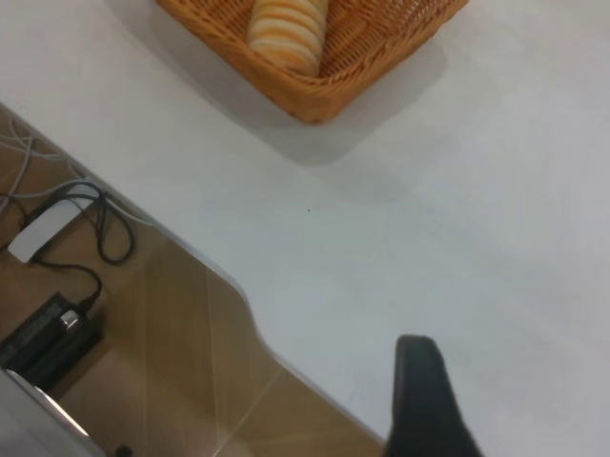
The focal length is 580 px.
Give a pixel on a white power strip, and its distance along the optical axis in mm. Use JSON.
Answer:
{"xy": [48, 229], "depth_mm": 1396}

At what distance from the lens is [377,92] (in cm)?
52.5

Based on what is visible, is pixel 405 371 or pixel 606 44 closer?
pixel 405 371

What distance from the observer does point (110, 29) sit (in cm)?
53.5

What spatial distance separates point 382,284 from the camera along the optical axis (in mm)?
447

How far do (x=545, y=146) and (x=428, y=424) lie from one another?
0.477 metres

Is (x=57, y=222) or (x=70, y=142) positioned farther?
(x=57, y=222)

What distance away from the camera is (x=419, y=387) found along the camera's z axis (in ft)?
0.329

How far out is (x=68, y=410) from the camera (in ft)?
4.075

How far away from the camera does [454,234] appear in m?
0.470

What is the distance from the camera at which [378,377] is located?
417mm

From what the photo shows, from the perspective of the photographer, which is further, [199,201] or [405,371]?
[199,201]

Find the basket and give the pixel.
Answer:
(334, 71)

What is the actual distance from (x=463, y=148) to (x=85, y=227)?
1.130 meters

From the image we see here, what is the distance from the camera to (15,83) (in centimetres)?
50.4

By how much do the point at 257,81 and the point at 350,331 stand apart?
0.690 feet

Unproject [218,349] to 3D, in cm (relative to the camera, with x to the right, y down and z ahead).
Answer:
(-18.4, 26.5, 131.2)

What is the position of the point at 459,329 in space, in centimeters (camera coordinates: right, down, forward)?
(11.9, 7.3, 43.6)

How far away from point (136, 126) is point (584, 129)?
0.393 m
